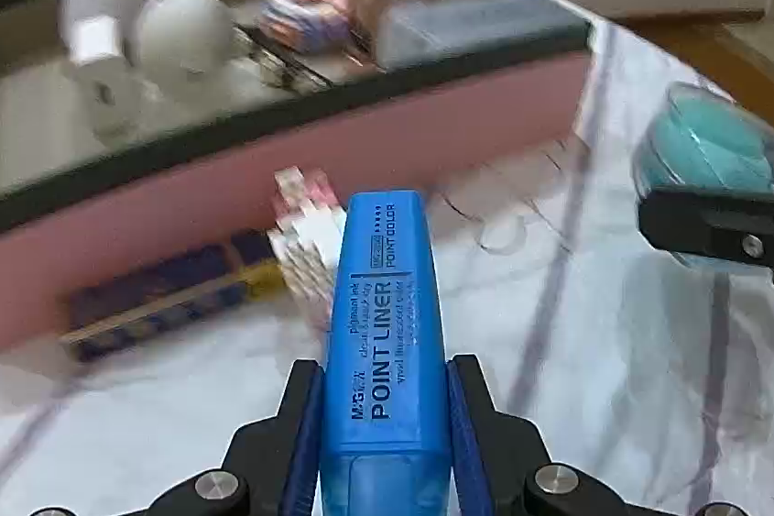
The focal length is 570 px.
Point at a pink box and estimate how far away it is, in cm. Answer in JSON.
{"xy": [245, 186], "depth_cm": 18.5}
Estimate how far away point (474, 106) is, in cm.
22.0
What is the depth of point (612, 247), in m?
0.213
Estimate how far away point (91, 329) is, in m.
0.163
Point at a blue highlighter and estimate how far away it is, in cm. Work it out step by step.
Position in the image: (387, 360)
Edge pixels: (322, 399), (447, 399)
Size in the image = 447 - 322 = 125 px
Real size: about 2.4 cm
Depth = focal length * real size / size in the image = 570 * 2.4 / 125 = 10.9 cm
